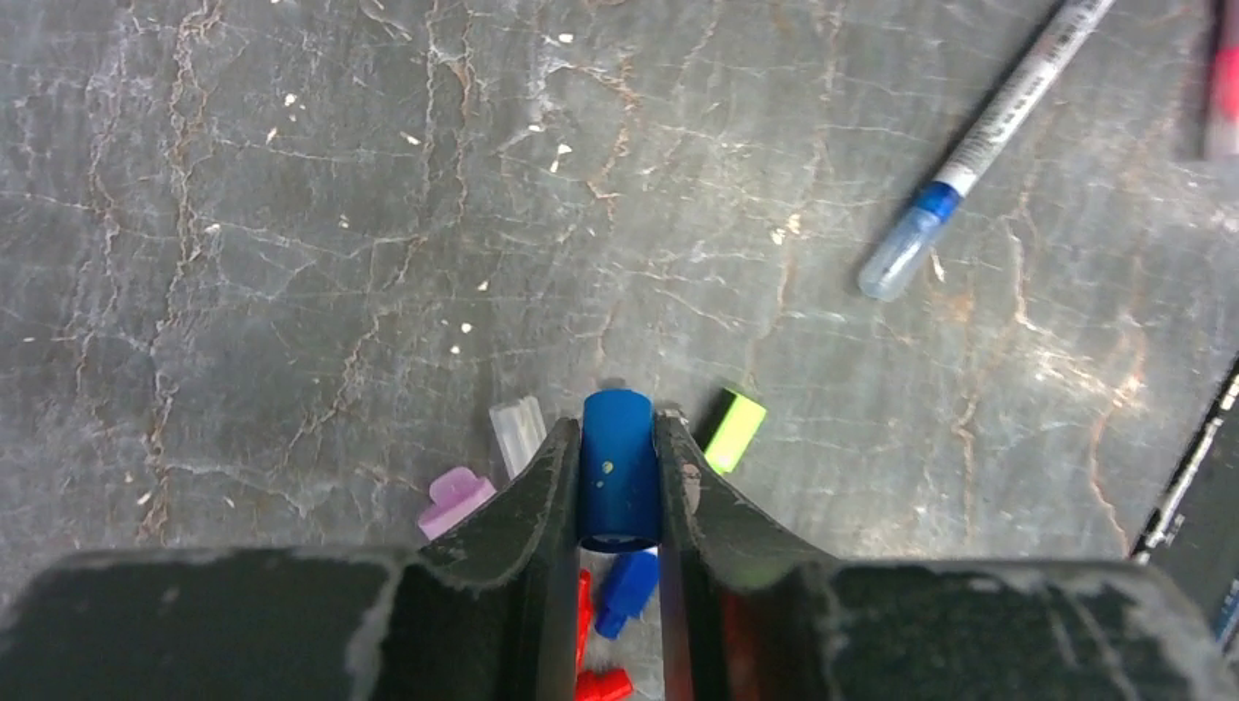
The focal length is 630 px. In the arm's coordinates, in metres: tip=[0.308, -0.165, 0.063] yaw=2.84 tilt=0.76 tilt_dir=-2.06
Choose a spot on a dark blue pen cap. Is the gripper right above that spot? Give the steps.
Dark blue pen cap: at (618, 465)
Where the gripper would land: (621, 431)
Error right in the image ≈ -0.006 m
Error up in the image ≈ 0.001 m
Image right, in the arm's axes = (cos(yaw), sin(yaw)) = (cos(2.84), sin(2.84)) = (-0.955, 0.297)
Image up, in the arm's axes = (-sin(yaw), cos(yaw)) = (-0.297, -0.955)
Move = error right * image right + error up * image up = -0.006 * (-0.955, 0.297) + 0.001 * (-0.297, -0.955) = (0.005, -0.003) m
Target = tip + move = (0.308, -0.165) + (0.005, -0.003) = (0.313, -0.168) m
Distance to move = sqrt(0.005^2 + (-0.003)^2) = 0.006 m
Lined up (within 0.02 m)? 0.006 < 0.02, so yes
